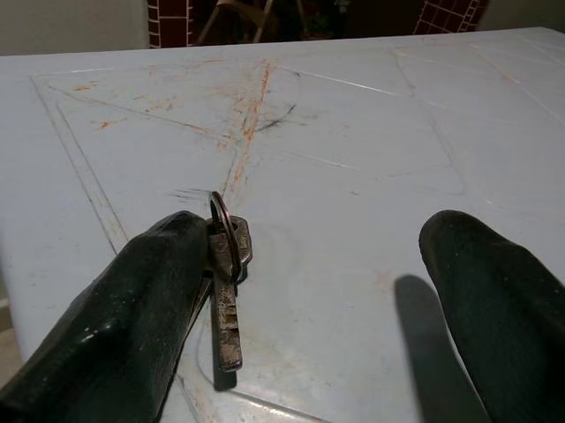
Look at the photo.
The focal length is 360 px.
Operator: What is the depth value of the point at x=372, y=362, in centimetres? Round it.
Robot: 10 centimetres
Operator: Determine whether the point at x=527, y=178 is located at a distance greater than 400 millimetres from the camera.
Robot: Nope
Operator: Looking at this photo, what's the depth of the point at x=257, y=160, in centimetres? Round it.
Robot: 16 centimetres
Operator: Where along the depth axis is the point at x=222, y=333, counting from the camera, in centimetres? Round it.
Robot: 9 centimetres
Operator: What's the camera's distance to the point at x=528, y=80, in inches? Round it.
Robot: 14 inches
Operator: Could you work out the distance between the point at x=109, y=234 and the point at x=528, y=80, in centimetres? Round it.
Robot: 40 centimetres
